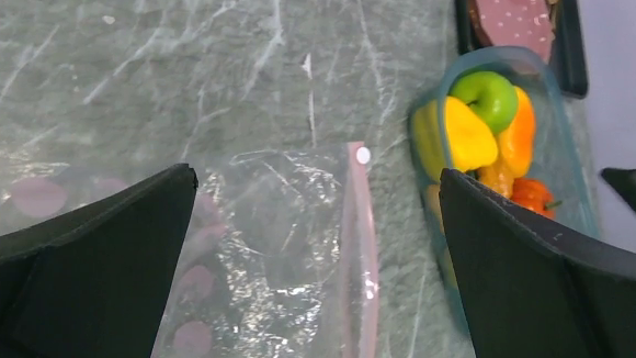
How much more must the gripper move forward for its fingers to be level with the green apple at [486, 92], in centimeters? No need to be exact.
~26 centimeters.

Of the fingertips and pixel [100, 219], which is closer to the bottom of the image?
Pixel [100, 219].

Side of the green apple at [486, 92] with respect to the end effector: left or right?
Right.

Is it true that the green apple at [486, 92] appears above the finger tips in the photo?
Yes.

